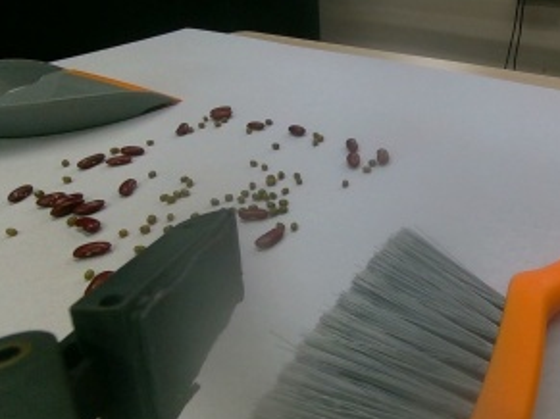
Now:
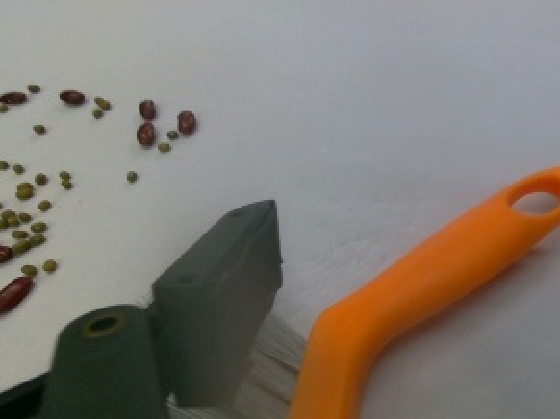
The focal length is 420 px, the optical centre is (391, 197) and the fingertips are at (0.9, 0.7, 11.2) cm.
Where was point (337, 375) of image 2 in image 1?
[529, 316]
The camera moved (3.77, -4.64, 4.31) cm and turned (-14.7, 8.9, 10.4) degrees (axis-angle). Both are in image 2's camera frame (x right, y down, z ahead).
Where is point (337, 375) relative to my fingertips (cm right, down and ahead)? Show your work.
Match in image 1: (529, 316)
Lens distortion: small
With the camera's turn undone = (529, 316) rotated by (14.7, -8.9, -10.4) degrees = (465, 184)
Disparity in y = 184 − 375 = -191 px
Pixels from centre = 184 − 197 = -13 px
Depth = (focal length × move down − pixels from centre × move ahead) ÷ disparity = (420 × (-4.64) − (-13) × 4.31) ÷ (-191) = (-1948.8 − (-56.03)) ÷ (-191) = -1892.77 ÷ (-191) = 9.9 cm
Right of the camera = (x − centre x) × depth ÷ focal length = (337 − 391) × 9.9 ÷ 420 = -1.3 cm
Down from the camera = (y − centre y) × depth ÷ focal length = (375 − 197) × 9.9 ÷ 420 = 4.2 cm
Offset = (right, down, depth) − fingertips = (-1.3, 4.2, 9.9) − (0.9, 0.7, 11.2) = (-2.2, 3.5, -1.3) cm
Between the fingers? no
